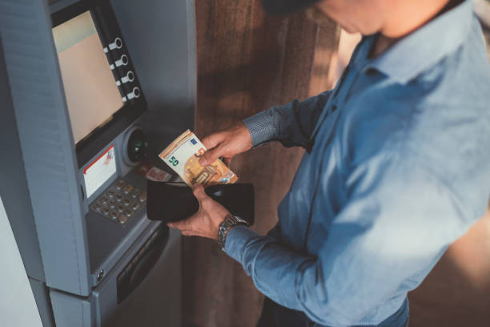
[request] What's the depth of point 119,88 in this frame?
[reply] Approx. 132.4 centimetres
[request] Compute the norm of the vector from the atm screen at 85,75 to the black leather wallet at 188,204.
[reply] Approx. 29.9 centimetres
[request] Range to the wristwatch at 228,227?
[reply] Approx. 116.2 centimetres
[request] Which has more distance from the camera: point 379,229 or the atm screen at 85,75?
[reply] The atm screen at 85,75
